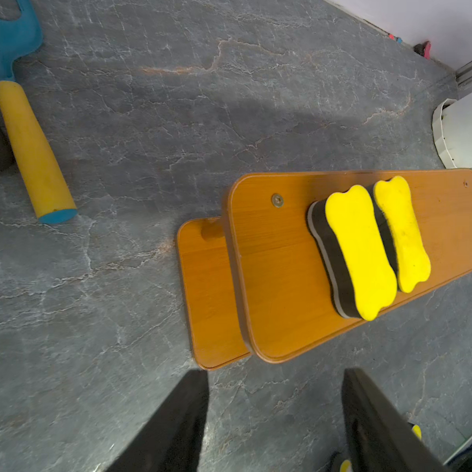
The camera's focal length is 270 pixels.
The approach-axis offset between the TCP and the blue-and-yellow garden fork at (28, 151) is 0.136 m.
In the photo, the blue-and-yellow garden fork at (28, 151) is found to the left of the gripper.
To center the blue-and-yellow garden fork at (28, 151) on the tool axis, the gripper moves 0.177 m left and 0.051 m up.
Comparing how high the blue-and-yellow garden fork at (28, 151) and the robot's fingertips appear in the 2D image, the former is higher.
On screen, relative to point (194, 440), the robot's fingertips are higher.
